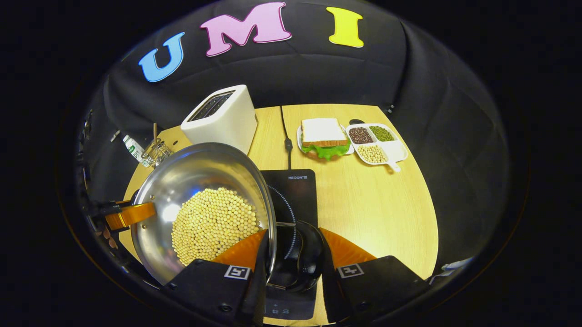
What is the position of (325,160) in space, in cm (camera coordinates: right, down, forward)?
(8.1, -2.0, 34.3)

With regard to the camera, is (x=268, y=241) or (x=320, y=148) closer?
(x=268, y=241)

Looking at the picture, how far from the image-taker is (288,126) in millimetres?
445

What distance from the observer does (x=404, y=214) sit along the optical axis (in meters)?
0.23

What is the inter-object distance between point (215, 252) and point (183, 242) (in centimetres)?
7.0

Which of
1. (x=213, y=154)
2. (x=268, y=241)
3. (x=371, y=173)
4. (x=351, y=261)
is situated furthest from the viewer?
(x=371, y=173)

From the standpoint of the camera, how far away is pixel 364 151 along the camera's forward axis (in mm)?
320

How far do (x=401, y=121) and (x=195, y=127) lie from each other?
931 millimetres

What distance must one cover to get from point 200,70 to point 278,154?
598mm

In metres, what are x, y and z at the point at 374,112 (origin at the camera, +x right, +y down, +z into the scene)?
(0.307, -0.231, 0.447)

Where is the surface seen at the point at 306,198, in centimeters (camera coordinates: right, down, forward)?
(2.5, 5.8, 23.8)

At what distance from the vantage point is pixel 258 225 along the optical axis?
172 mm

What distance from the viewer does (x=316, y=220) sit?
0.21 meters

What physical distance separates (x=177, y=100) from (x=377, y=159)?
923 mm

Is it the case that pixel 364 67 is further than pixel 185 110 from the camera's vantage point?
No

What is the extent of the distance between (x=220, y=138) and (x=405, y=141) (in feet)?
2.92

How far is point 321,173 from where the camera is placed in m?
0.32

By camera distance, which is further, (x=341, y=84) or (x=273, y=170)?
(x=341, y=84)

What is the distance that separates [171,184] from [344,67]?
748mm

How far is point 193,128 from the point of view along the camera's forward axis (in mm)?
247

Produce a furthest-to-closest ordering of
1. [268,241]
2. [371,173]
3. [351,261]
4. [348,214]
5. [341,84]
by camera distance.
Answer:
[341,84], [371,173], [348,214], [268,241], [351,261]

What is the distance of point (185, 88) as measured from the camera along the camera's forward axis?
481 mm

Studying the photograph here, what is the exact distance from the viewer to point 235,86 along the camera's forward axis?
35.3 cm
